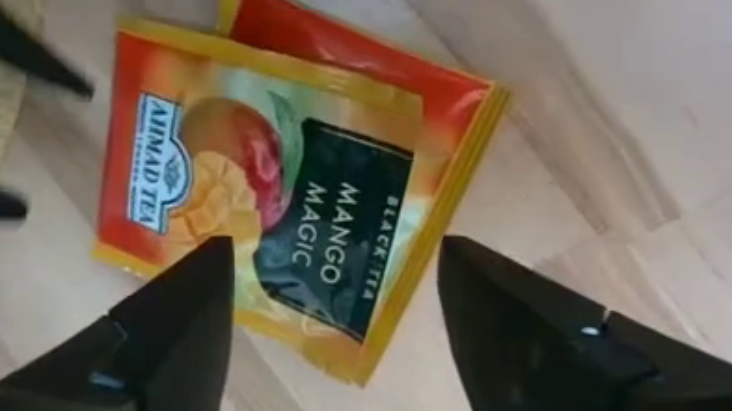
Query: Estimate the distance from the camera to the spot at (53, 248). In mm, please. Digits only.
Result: 161
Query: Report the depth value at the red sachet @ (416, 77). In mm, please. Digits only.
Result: 125
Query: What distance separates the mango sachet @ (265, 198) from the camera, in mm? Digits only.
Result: 134
